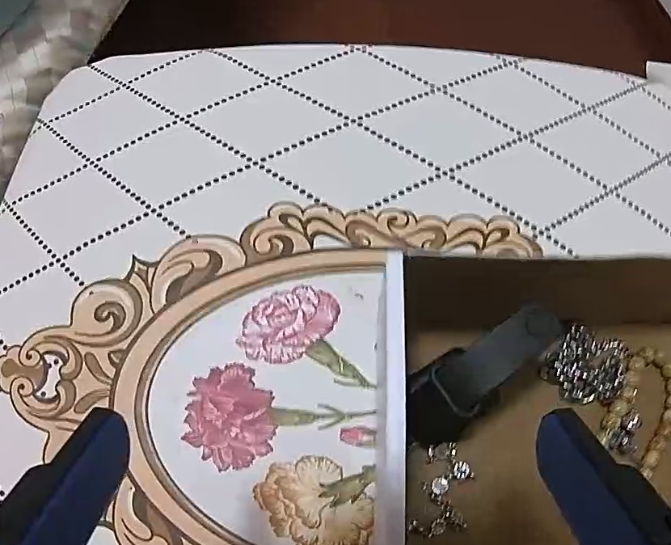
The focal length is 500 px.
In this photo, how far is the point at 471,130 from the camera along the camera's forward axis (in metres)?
0.276

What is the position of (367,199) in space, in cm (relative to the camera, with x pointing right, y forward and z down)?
(1.7, 25.6, -3.8)

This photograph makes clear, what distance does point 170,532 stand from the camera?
0.187 metres

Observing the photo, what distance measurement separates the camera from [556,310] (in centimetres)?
20.3

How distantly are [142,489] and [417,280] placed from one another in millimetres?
150

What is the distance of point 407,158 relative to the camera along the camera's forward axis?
10.53 inches

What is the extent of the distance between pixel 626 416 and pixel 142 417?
22.6cm

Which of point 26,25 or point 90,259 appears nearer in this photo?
point 90,259

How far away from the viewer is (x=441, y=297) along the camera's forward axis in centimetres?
19.1

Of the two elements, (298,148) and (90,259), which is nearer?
(90,259)

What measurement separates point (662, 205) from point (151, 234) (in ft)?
0.981

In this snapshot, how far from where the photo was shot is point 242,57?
304 millimetres

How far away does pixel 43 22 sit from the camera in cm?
33.4

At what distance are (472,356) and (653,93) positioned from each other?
27.8cm

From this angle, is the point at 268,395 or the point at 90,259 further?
the point at 90,259

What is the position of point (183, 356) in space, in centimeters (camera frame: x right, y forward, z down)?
(-7.0, 22.1, 3.9)

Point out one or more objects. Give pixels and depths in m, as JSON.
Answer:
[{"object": "worktop", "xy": [326, 122], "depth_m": 0.279}]

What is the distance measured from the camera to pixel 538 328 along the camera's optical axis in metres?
0.168
